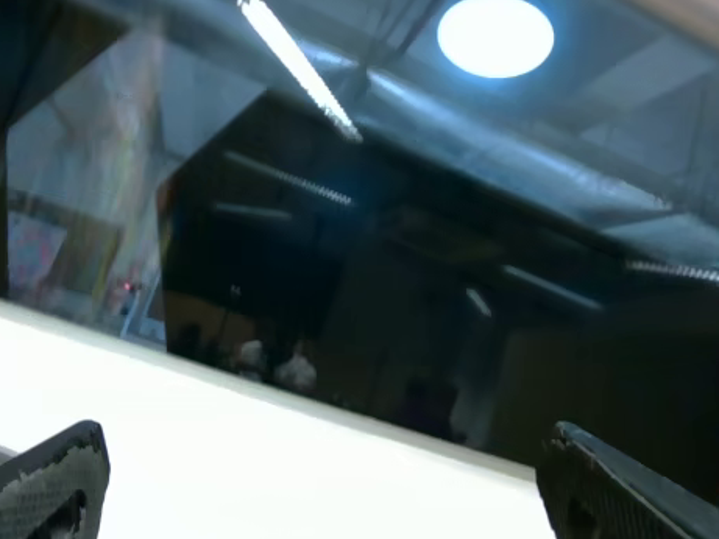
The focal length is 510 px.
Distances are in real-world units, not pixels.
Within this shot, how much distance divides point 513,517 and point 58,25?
1.037 meters

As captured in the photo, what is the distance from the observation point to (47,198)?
2.381 feet

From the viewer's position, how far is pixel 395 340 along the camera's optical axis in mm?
829

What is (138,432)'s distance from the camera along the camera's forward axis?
0.613 meters

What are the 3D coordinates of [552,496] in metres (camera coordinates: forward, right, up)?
(0.093, 0.035, -0.041)

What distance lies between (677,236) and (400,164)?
0.572 metres

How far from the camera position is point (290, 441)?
2.206 ft

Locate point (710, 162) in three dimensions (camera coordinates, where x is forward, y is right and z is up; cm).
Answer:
(98.9, 65.1, 19.9)

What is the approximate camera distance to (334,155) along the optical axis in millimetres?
873

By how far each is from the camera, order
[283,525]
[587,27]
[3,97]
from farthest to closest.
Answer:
1. [587,27]
2. [3,97]
3. [283,525]

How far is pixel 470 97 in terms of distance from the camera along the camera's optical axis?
91.0cm

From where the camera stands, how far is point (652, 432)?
93.1 centimetres

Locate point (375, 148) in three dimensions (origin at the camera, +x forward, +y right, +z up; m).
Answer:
(0.894, 0.025, 0.212)

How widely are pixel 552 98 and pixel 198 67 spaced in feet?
2.039

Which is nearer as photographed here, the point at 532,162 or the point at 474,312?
the point at 474,312

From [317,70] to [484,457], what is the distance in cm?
68.9

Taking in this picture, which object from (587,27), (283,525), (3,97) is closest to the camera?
(283,525)

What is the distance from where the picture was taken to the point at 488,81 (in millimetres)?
899

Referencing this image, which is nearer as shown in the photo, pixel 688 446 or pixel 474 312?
pixel 474 312

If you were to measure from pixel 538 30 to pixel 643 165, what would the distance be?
0.336m

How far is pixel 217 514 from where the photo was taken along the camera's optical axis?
0.633 m

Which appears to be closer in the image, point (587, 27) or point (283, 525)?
point (283, 525)

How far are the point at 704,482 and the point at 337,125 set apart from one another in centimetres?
91.2
